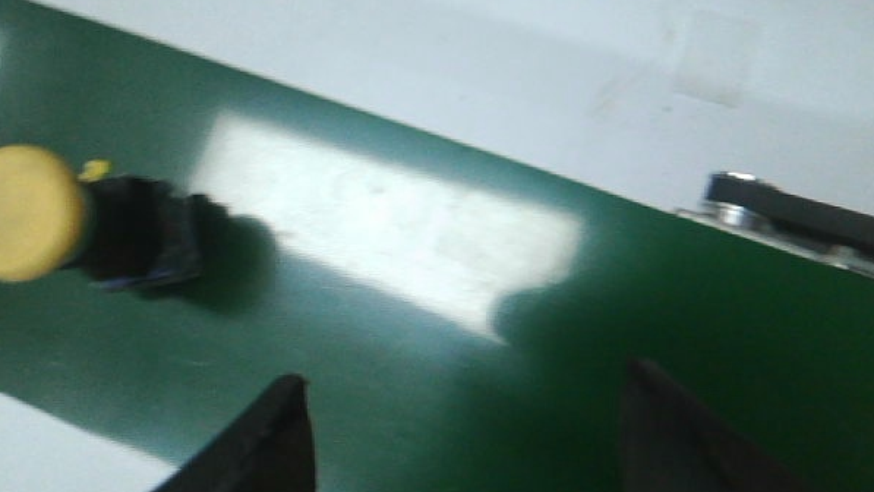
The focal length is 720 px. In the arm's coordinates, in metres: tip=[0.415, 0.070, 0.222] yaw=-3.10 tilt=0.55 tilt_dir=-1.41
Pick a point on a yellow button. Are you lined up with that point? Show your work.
Yellow button: at (38, 196)
Spot straight below the gripper: (502, 392)
Gap right in the image ≈ -0.112 m
Gap up in the image ≈ 0.054 m
Image right, in the arm's axes = (cos(yaw), sin(yaw)) = (cos(-3.10), sin(-3.10)) = (-0.999, -0.042)
Image up, in the arm's axes = (-sin(yaw), cos(yaw)) = (0.042, -0.999)
Move = gap right × image right + gap up × image up = -0.112 × (-0.999, -0.042) + 0.054 × (0.042, -0.999) = (0.114, -0.049) m
Goal = tip + move = (0.415, 0.070) + (0.114, -0.049) = (0.529, 0.021) m
Distance to move = √(0.114² + (-0.049)²) = 0.124 m
Lined up (within 0.02 m)? 0.124 ≥ 0.02, so no
